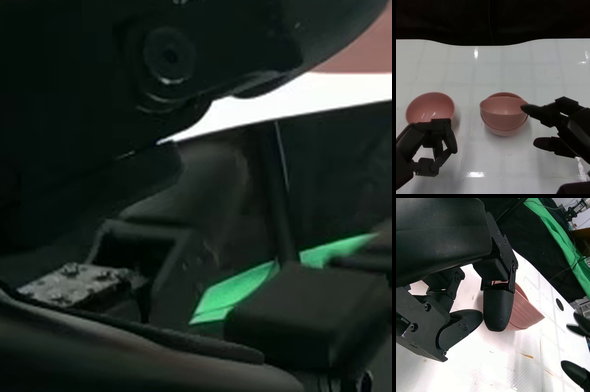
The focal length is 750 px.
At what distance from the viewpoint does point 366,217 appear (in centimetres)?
83.0

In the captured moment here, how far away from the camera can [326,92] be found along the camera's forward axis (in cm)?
55.2

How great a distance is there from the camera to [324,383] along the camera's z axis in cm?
11.2

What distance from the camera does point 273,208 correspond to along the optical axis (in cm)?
84.3

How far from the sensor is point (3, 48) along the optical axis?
8.5cm

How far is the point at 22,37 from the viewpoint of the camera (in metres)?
0.086
